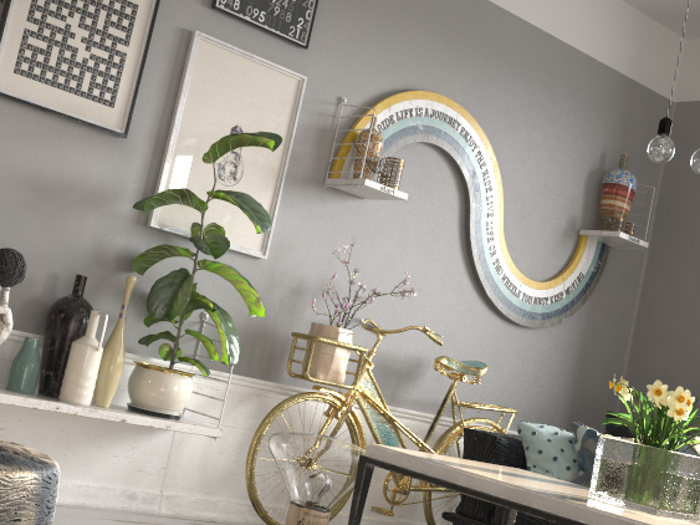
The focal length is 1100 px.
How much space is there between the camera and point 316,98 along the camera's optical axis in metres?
4.77

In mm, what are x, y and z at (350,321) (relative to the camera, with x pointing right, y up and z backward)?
(-1, -254, -4739)

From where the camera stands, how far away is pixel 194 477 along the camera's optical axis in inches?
176

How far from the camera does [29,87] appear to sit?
12.8 feet

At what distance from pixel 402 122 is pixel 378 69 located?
27 centimetres

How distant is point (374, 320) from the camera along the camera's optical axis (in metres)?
5.06

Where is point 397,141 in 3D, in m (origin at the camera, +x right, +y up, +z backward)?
(0.21, 0.55, -5.03)

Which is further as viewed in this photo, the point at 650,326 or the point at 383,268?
the point at 650,326

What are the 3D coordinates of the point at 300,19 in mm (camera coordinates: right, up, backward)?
(-212, 1033, -4655)

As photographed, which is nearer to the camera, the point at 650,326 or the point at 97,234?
the point at 97,234

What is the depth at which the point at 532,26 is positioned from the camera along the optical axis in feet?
18.4

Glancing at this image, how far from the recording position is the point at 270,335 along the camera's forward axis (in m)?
4.68

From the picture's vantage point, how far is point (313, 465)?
4.17m

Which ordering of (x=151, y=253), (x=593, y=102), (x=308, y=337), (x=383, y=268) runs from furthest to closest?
(x=593, y=102) > (x=383, y=268) > (x=308, y=337) > (x=151, y=253)

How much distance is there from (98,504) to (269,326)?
103 cm

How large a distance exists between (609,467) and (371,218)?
2.21 metres

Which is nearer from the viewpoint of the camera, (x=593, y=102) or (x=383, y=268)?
(x=383, y=268)

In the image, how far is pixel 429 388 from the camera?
5304 millimetres

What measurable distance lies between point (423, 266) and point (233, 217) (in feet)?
3.69

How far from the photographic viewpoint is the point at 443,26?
5.22 metres

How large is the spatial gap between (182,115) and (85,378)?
1.14 m

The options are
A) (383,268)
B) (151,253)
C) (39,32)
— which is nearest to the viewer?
(39,32)

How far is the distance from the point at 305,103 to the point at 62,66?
1.14 meters
